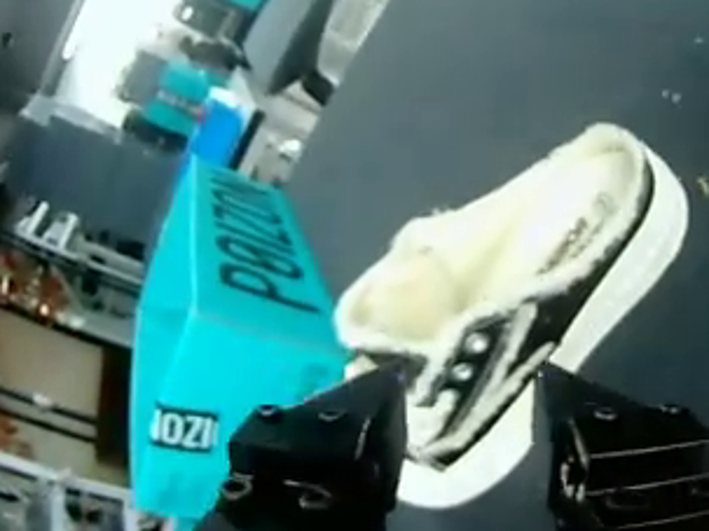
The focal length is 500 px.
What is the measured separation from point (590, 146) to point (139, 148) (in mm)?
1704

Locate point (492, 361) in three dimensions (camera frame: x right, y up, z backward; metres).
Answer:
(0.060, -0.044, -0.212)

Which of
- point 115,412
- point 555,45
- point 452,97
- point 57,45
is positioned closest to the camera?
point 555,45

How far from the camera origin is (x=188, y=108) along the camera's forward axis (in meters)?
1.84

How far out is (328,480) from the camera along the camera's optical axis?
0.268ft

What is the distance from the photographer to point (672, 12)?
245mm

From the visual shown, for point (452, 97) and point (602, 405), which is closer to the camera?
point (602, 405)

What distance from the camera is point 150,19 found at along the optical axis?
403.3cm

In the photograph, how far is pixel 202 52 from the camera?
4.38 metres

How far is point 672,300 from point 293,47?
122.5 centimetres

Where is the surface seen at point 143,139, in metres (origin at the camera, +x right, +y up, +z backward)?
(-0.847, 0.453, -1.781)

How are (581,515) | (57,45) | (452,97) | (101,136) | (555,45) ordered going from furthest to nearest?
(57,45), (101,136), (452,97), (555,45), (581,515)

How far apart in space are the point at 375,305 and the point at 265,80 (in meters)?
1.22

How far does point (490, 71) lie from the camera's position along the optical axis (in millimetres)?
406

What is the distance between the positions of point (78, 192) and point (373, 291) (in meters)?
1.72

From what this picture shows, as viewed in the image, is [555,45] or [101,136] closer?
[555,45]

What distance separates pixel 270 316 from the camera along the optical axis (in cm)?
43.6

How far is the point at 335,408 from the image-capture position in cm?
9.9

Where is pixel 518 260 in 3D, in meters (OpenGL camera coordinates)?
(0.087, 0.002, -0.256)

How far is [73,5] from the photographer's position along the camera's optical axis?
3.80 meters

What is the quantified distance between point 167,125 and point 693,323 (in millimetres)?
1961

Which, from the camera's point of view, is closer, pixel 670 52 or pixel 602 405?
pixel 602 405

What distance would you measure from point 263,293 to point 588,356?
0.995 feet
